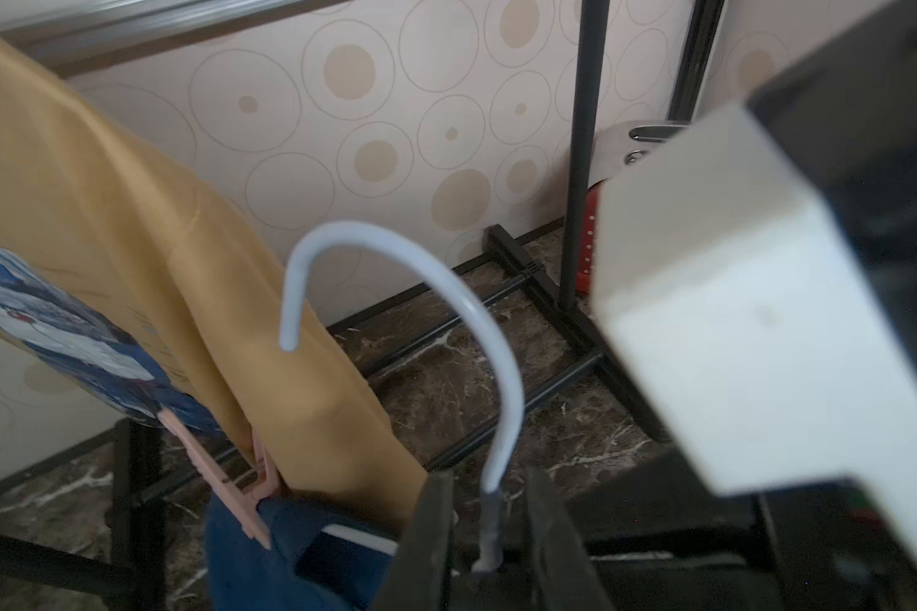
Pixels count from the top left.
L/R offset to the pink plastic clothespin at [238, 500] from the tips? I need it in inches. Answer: 4.4 in left
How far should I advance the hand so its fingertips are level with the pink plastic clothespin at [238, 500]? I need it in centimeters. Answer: 5.9 cm
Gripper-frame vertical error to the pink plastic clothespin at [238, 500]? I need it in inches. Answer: 3.5 in down
